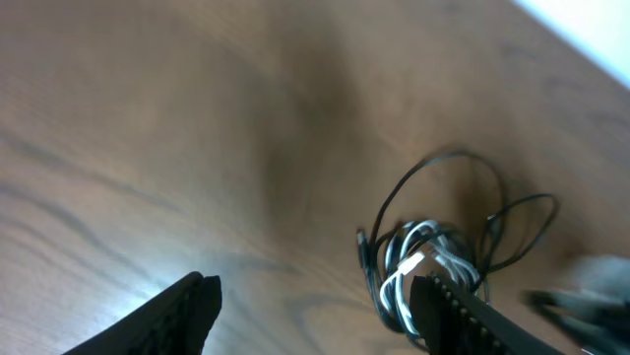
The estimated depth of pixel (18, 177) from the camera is 29 centimetres.
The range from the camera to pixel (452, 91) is 45 centimetres.
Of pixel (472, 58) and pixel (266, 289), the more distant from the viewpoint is pixel (472, 58).
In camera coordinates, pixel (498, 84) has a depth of 48 centimetres.
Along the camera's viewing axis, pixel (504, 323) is 6 centimetres out.
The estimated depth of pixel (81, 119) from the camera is 31 centimetres.
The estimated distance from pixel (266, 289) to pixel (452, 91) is 36 centimetres.
